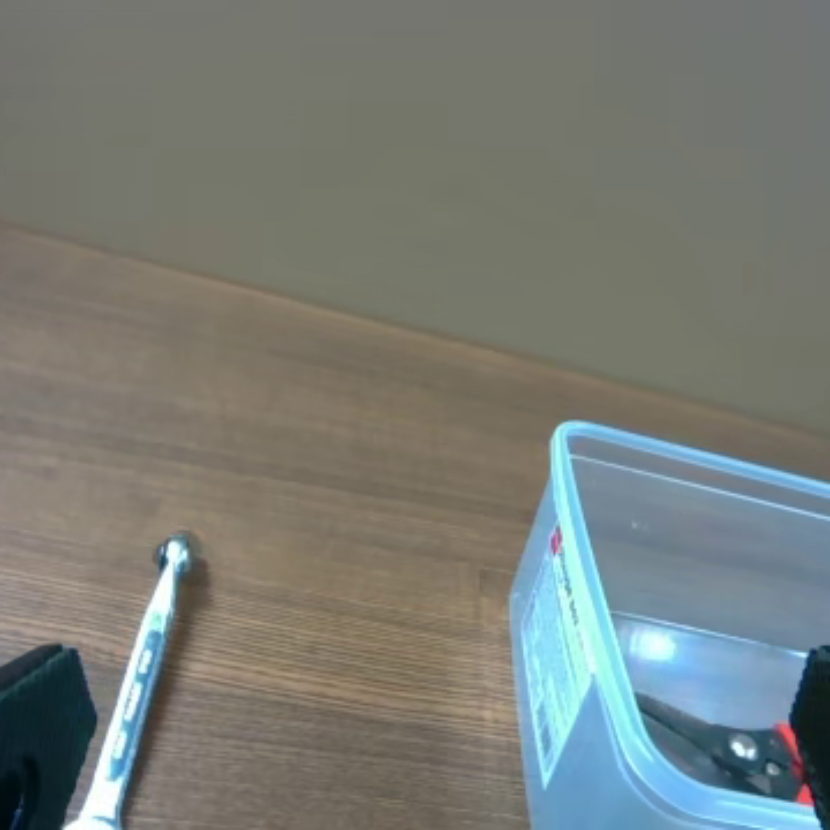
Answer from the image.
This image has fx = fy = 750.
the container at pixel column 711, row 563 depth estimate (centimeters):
37.3
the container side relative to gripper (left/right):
right
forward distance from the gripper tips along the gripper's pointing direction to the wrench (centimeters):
18.5
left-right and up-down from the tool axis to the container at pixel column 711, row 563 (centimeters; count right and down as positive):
13.0, 15.7
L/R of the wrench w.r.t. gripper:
left
